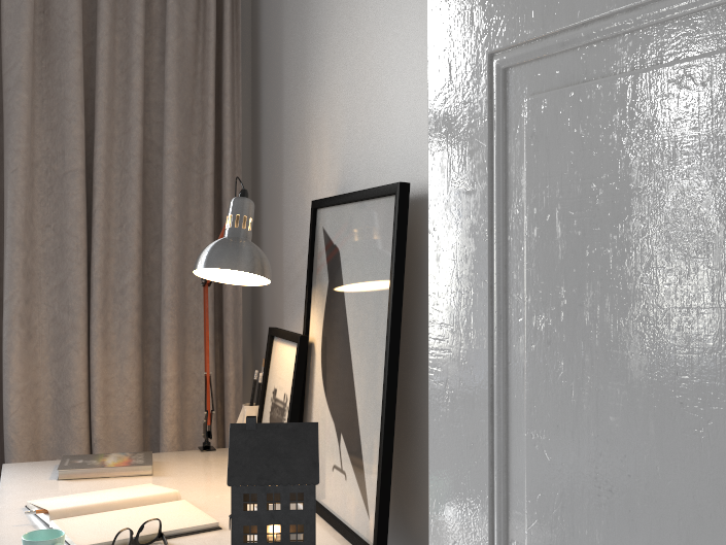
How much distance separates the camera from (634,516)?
2.69ft

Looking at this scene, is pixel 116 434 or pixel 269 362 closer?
pixel 269 362

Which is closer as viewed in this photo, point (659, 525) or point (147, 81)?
point (659, 525)

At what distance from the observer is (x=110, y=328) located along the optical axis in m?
2.43

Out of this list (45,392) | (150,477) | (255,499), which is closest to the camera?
(255,499)

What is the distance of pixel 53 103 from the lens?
2391 mm

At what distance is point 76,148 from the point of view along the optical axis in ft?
7.80

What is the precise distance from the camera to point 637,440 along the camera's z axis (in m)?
0.82

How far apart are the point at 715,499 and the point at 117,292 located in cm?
195

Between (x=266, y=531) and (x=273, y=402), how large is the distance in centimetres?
70

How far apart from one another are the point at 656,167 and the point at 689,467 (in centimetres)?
26

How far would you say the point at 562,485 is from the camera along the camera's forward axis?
90cm

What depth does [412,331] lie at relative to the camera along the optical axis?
1.56 meters

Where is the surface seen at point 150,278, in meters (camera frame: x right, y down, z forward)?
(-0.59, 0.02, 2.52)

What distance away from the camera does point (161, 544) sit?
1.57m

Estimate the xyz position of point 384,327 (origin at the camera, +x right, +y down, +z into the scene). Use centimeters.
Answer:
(4, 9, 152)

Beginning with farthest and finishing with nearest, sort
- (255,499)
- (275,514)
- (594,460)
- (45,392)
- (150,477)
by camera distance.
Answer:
(45,392) > (150,477) > (255,499) > (275,514) > (594,460)

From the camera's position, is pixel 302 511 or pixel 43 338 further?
pixel 43 338

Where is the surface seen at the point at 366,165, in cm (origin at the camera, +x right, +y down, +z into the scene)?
(1, -21, 177)

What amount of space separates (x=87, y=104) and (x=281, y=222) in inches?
25.0

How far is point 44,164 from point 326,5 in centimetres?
91

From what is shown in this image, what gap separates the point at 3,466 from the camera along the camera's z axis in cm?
217

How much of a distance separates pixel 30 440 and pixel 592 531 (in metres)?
1.82
